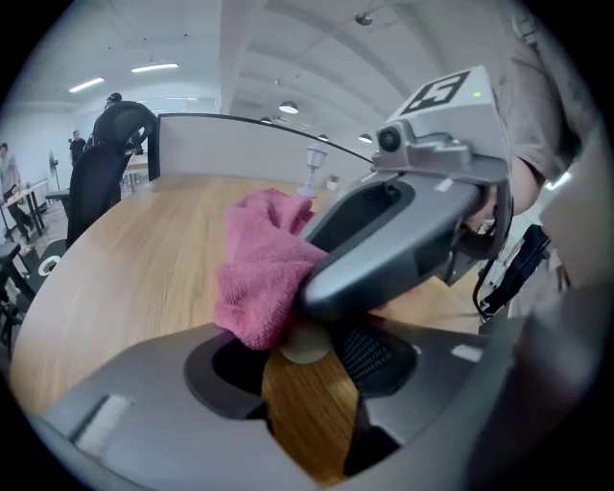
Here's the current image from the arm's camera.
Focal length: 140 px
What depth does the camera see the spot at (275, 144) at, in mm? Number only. 564
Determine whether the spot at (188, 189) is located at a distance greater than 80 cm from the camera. no
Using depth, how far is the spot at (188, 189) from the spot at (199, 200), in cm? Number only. 10.9
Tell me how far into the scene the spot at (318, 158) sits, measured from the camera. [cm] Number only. 44.0
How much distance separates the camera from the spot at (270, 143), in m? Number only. 0.552
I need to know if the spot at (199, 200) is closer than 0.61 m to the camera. yes
